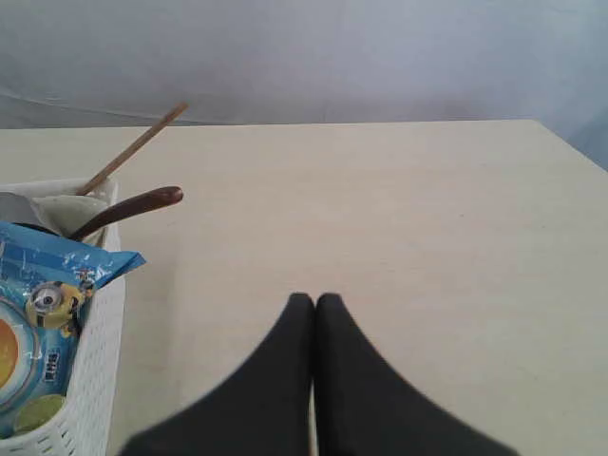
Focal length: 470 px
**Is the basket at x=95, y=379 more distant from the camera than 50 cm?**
No.

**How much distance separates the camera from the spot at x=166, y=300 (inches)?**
The depth is 15 in.

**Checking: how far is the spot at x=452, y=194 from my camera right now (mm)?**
Depth: 531 mm.

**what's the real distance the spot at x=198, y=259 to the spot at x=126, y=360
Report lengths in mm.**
Roughly 115 mm in a straight line.

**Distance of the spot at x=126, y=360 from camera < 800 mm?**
Yes.

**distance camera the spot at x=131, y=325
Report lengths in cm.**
It's about 36 cm away.

